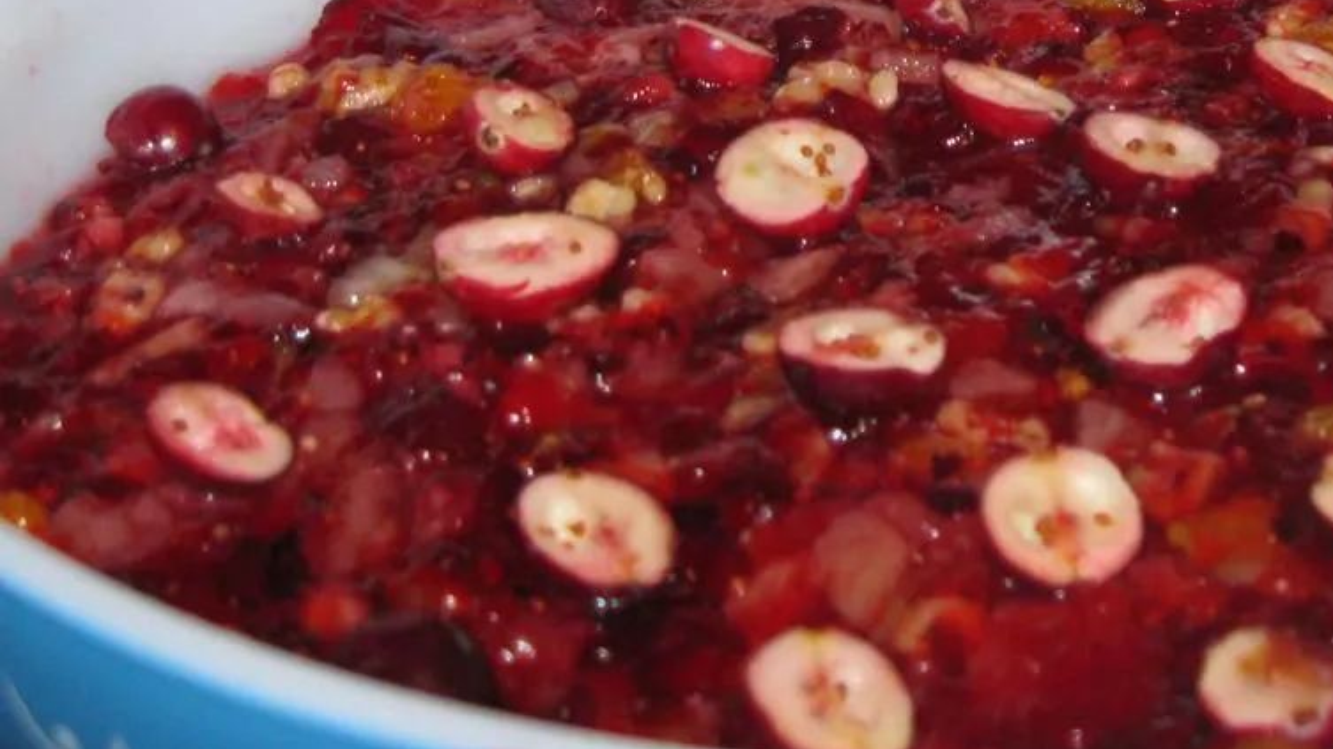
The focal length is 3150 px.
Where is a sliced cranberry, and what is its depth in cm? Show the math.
Location: (523, 262)
Edges: (438, 270), (618, 254)
Apparent span = √((618 - 438)² + (270 - 254)²) = 181 px
Physical span ≈ 2.3 cm
Distance = focal length · physical span / apparent span = 3150 · 2.3 / 181 = 40.0 cm
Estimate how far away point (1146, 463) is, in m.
0.381
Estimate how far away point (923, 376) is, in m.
0.388
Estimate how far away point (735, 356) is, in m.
0.396
